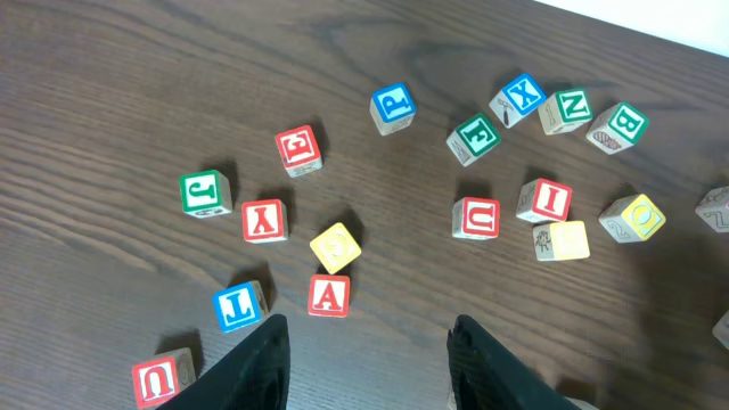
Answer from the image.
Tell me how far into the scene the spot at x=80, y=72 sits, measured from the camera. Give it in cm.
About 32.9 cm

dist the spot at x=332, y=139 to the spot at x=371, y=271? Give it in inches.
About 4.8 in

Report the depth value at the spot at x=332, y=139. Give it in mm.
About 332 mm

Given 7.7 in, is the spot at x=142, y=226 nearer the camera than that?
No

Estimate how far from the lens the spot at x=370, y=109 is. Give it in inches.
About 13.3 in

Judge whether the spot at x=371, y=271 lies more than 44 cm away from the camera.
No

